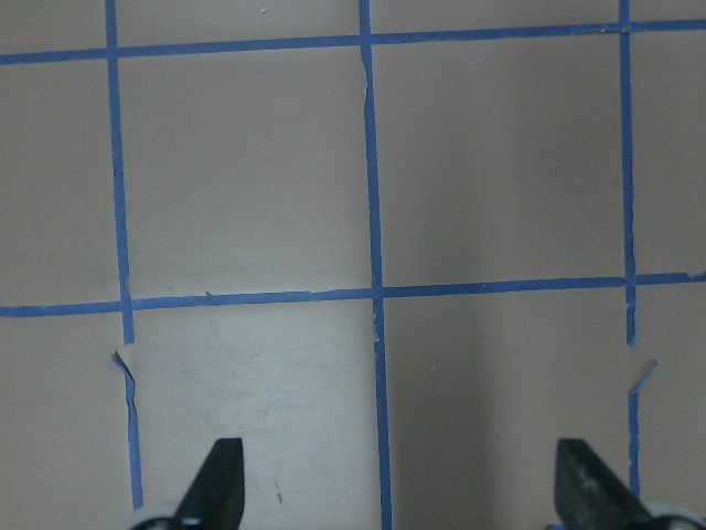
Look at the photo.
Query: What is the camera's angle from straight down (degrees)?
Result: About 2°.
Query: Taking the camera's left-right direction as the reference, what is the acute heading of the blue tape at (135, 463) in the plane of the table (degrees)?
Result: About 84°.
